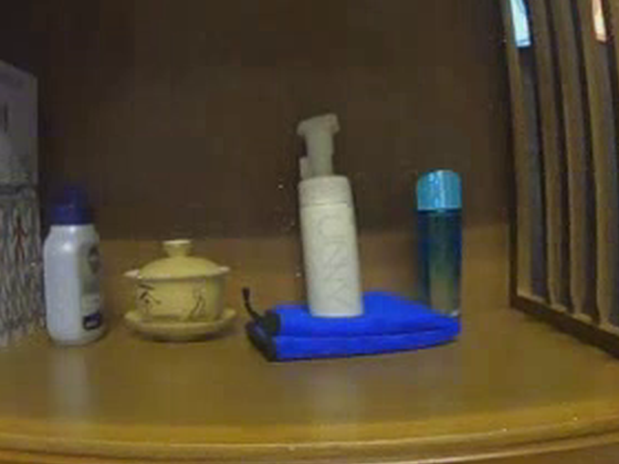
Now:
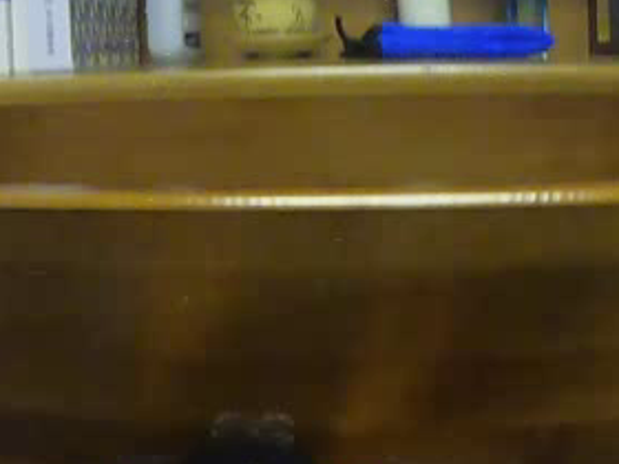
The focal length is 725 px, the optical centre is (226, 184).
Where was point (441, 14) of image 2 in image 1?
[348, 294]
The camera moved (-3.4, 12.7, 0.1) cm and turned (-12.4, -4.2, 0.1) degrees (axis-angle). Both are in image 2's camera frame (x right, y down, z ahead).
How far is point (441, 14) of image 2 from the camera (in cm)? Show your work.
Same point in image 1: (348, 294)
Lens distortion: too large to triangulate
Depth ≈ 55.4 cm
